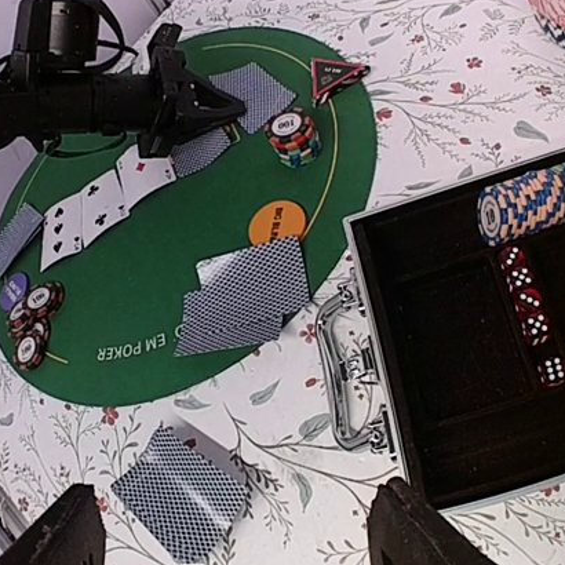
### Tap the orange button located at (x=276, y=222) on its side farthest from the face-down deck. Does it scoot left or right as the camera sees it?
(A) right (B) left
(B) left

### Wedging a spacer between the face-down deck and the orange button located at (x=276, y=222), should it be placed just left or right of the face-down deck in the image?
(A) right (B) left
(A) right

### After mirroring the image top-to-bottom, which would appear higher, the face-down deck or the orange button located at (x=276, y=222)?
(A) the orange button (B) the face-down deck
(B) the face-down deck

